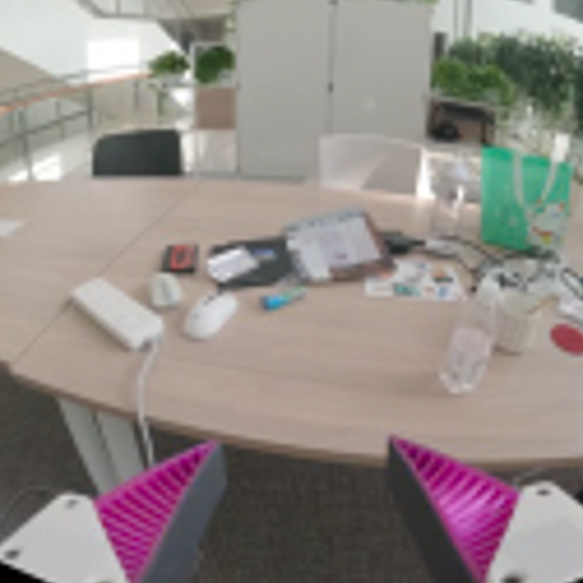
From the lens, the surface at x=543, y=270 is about 828 mm away.
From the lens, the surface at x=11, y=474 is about 1280 mm away.
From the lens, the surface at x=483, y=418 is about 504 mm away.
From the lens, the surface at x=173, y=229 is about 1029 mm away.
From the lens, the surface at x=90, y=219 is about 1099 mm away.
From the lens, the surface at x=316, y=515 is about 1266 mm away.
